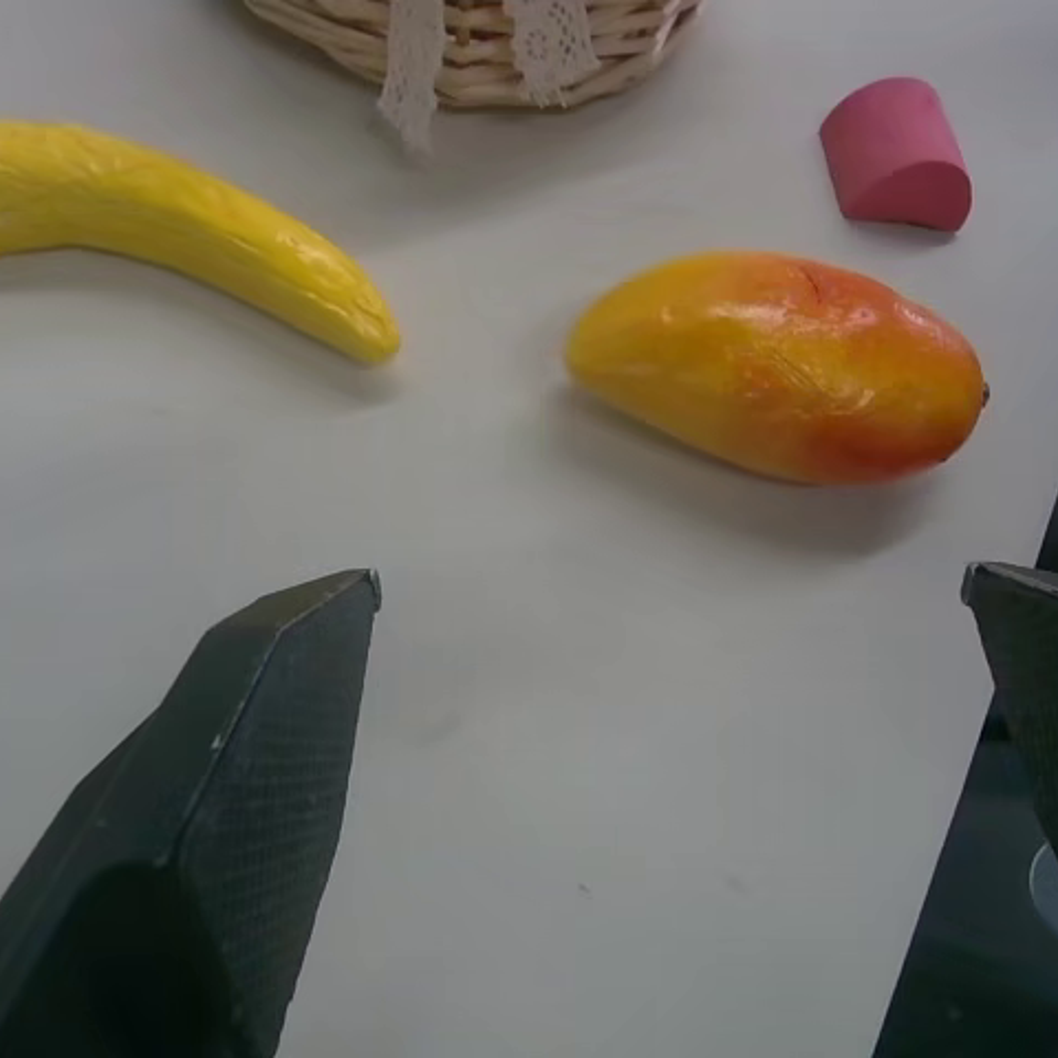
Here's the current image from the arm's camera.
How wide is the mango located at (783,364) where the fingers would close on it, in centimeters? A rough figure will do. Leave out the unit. 6
